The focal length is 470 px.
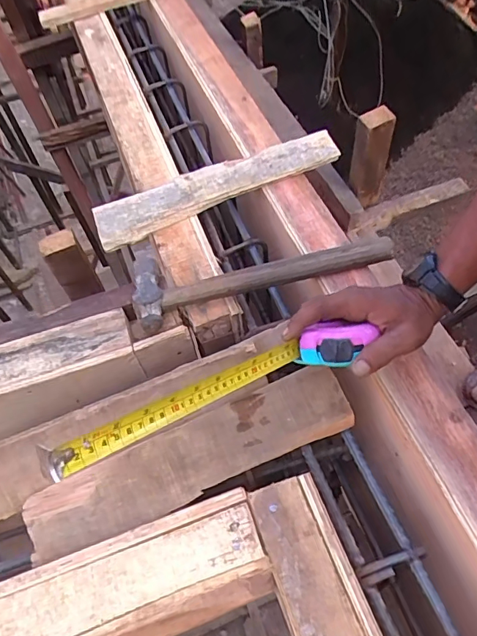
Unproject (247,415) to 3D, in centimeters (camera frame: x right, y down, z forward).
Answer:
(0.9, 10.3, 49.8)

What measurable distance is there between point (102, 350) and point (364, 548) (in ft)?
1.833

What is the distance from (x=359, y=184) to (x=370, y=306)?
0.705 metres

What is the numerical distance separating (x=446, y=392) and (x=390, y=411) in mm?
61

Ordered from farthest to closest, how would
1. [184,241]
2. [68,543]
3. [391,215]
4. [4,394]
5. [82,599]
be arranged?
[391,215] → [184,241] → [4,394] → [68,543] → [82,599]

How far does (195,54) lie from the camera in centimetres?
85.8

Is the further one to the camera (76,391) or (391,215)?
(391,215)

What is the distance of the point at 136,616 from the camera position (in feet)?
1.358

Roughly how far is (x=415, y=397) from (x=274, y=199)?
1.057 feet

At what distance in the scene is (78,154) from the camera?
2065 millimetres

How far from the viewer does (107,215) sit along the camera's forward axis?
638 millimetres

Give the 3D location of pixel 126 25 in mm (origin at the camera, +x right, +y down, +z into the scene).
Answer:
(-247, -646, 1040)

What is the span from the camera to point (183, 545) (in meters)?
0.439

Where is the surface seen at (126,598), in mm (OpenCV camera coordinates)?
(-99, 249, 418)

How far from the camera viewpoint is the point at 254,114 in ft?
2.501

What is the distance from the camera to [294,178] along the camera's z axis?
66.7cm

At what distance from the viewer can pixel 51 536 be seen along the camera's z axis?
469 mm

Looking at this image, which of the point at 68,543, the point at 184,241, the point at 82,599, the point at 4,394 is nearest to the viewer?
the point at 82,599

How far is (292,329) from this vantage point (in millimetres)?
452

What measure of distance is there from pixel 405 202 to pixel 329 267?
698 millimetres

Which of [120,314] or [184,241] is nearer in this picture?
[120,314]

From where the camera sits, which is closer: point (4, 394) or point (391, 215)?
point (4, 394)

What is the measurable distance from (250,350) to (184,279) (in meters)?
0.144
